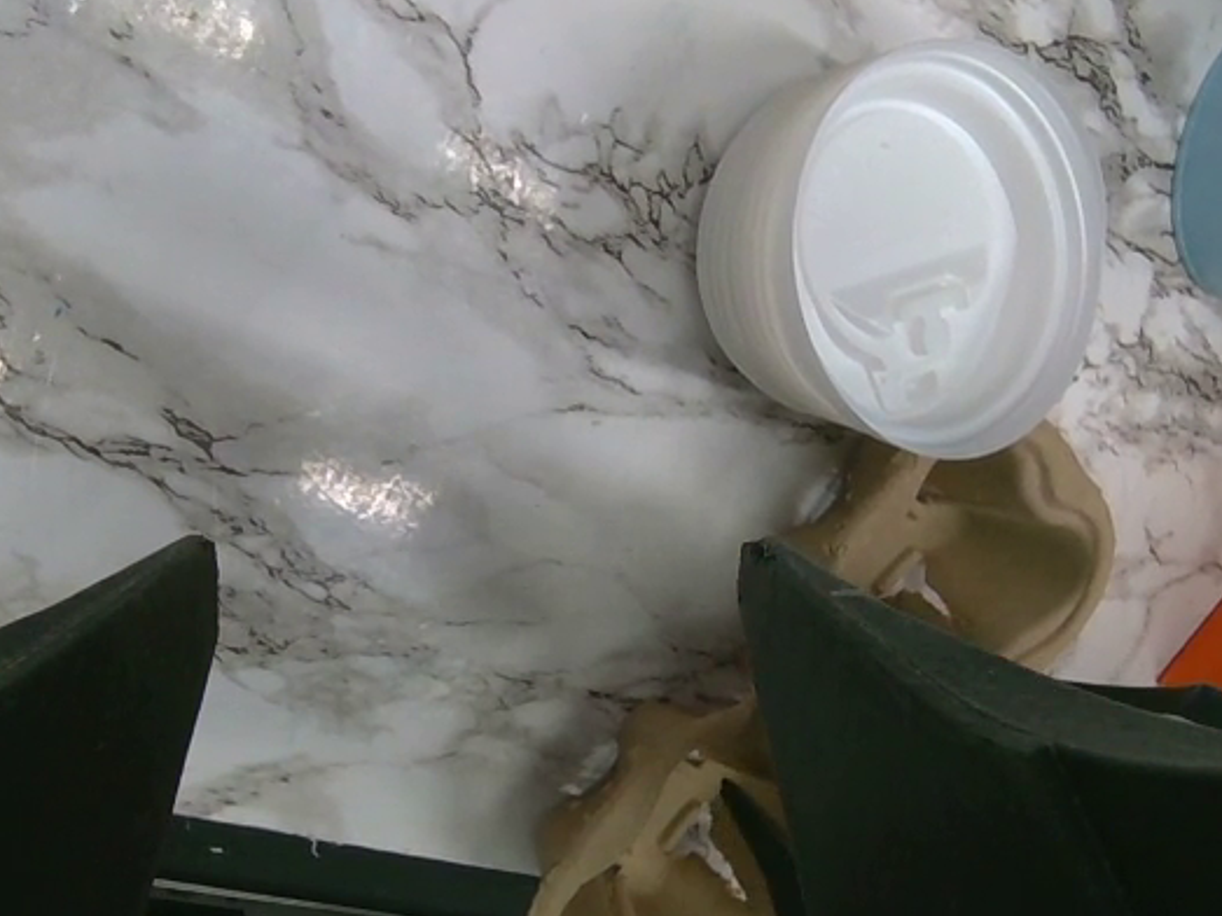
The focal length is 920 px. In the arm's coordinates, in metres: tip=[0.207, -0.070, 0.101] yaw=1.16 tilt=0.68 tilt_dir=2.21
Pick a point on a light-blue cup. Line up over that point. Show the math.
Light-blue cup: at (1216, 195)
Spot straight below the gripper: (357, 415)
Offset right in the picture ~ 0.280 m
Offset up in the picture ~ 0.050 m
Picture right, in the arm's axes = (cos(yaw), sin(yaw)) = (cos(1.16), sin(1.16)) = (0.399, 0.917)
Picture up, in the arm's axes = (-sin(yaw), cos(yaw)) = (-0.917, 0.399)
Move = offset right * picture right + offset up * picture up = 0.280 * (0.399, 0.917) + 0.050 * (-0.917, 0.399) = (0.066, 0.277) m
Goal = tip + move = (0.207, -0.070) + (0.066, 0.277) = (0.273, 0.207) m
Distance to move = sqrt(0.066**2 + 0.277**2) = 0.285 m
Lined up already (within 0.02 m)? 0.285 >= 0.02, so no
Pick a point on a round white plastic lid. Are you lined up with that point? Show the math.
Round white plastic lid: at (949, 190)
Spot straight below the gripper: (357, 415)
Offset right in the picture ~ 0.138 m
Offset up in the picture ~ 0.055 m
Picture right, in the arm's axes = (cos(yaw), sin(yaw)) = (cos(1.16), sin(1.16)) = (0.399, 0.917)
Picture up, in the arm's axes = (-sin(yaw), cos(yaw)) = (-0.917, 0.399)
Move = offset right * picture right + offset up * picture up = 0.138 * (0.399, 0.917) + 0.055 * (-0.917, 0.399) = (0.005, 0.148) m
Goal = tip + move = (0.207, -0.070) + (0.005, 0.148) = (0.212, 0.078) m
Distance to move = sqrt(0.005**2 + 0.148**2) = 0.148 m
Lined up (within 0.02 m)? 0.148 >= 0.02, so no
